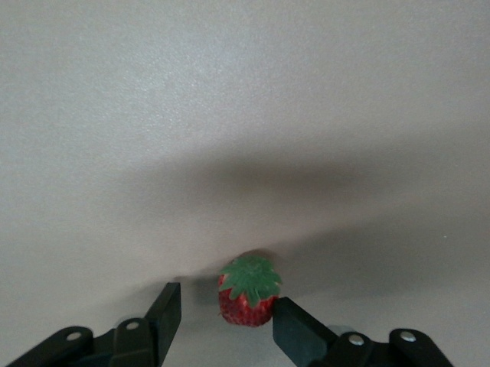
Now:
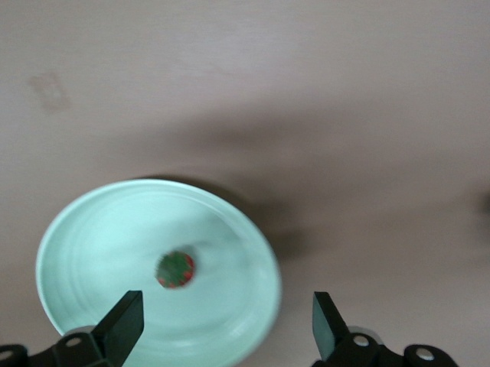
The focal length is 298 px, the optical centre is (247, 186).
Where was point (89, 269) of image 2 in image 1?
out of view
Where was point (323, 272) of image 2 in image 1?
out of view
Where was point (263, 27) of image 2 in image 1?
out of view
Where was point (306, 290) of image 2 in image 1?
out of view
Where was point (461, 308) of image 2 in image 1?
out of view
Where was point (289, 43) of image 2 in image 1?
out of view
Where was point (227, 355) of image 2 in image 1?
out of view
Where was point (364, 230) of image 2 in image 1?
out of view
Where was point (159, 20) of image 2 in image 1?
out of view
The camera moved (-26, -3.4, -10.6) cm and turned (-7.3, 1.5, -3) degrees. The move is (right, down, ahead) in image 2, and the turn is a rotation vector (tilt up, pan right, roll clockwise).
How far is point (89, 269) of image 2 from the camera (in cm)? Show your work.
In image 1: out of view, so can't triangulate
Depth ≈ 25.4 cm
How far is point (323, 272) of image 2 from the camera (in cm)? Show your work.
In image 1: out of view, so can't triangulate
Depth ≈ 26.9 cm
